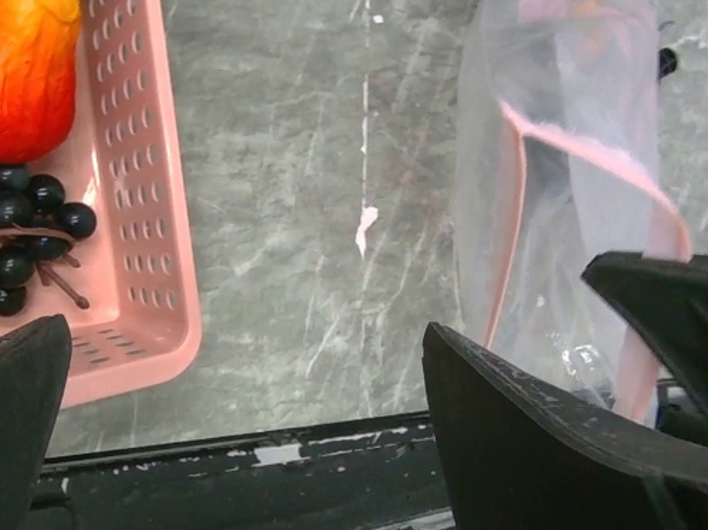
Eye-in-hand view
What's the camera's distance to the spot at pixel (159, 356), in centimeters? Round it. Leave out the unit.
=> 23
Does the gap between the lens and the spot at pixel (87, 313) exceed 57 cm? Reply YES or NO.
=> NO
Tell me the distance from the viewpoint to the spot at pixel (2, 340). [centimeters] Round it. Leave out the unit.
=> 12
